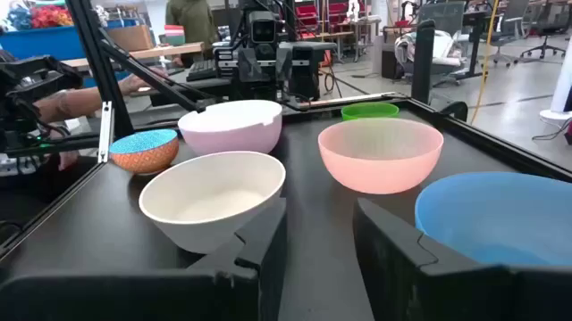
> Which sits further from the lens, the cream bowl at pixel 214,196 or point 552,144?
Point 552,144
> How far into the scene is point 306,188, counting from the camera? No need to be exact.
47 cm
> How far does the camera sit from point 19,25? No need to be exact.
193 cm
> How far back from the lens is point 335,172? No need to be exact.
42 cm
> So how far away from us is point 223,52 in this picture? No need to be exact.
56 cm
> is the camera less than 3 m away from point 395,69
Nope
